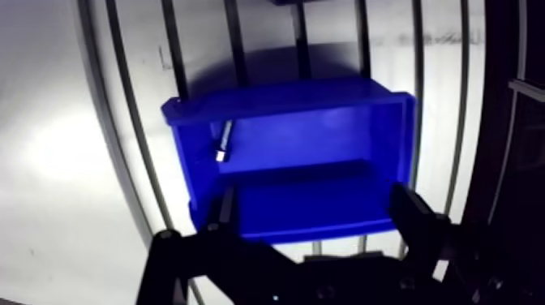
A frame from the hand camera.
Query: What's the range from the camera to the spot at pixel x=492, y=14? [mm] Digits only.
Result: 981
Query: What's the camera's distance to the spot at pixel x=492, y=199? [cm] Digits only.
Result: 139.1
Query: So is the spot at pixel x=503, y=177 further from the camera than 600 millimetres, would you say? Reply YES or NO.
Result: YES.
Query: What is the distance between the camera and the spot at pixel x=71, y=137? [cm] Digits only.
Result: 25.8
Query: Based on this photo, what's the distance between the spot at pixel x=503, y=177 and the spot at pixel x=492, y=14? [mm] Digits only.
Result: 876
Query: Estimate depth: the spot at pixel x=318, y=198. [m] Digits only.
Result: 0.248
